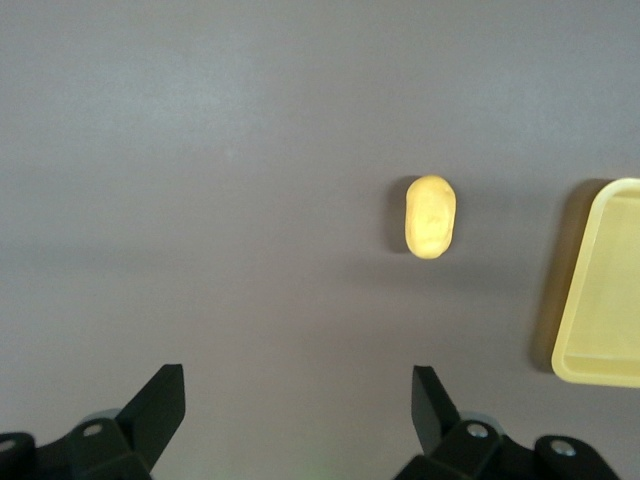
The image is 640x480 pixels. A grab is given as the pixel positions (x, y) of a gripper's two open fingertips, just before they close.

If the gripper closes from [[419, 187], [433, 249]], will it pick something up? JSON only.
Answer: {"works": false, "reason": "too_narrow"}

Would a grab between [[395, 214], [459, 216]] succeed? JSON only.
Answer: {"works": true}

